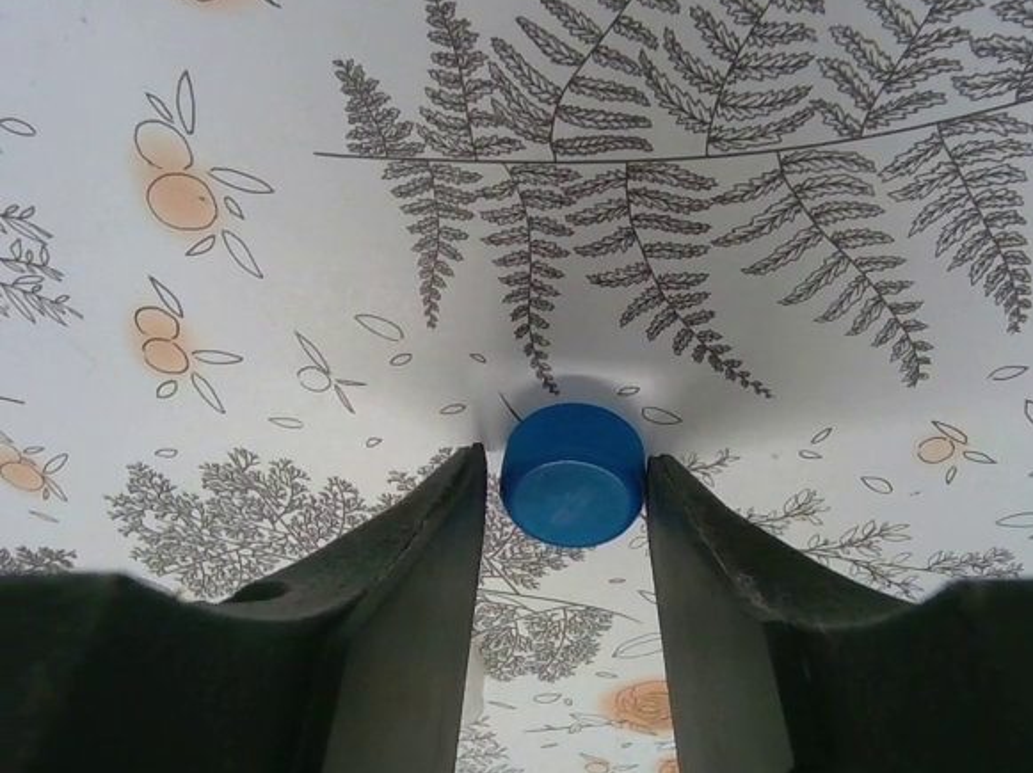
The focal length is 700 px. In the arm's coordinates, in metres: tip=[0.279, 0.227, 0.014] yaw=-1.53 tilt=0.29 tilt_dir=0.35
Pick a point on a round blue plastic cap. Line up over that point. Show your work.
Round blue plastic cap: pixel (575, 457)
Spot straight below the gripper: (564, 465)
Offset right in the image ≈ 0.002 m
Offset up in the image ≈ 0.011 m
Image right, in the arm's axes = (cos(yaw), sin(yaw)) = (cos(-1.53), sin(-1.53)) = (0.041, -0.999)
Image up, in the arm's axes = (-sin(yaw), cos(yaw)) = (0.999, 0.041)
Move = offset right × image right + offset up × image up = 0.002 × (0.041, -0.999) + 0.011 × (0.999, 0.041) = (0.011, -0.002) m
Target = tip + move = (0.279, 0.227) + (0.011, -0.002) = (0.290, 0.225) m
Distance to move = √(0.011² + (-0.002)²) = 0.011 m
Lined up before moving (within 0.02 m)? 0.011 < 0.02, so yes
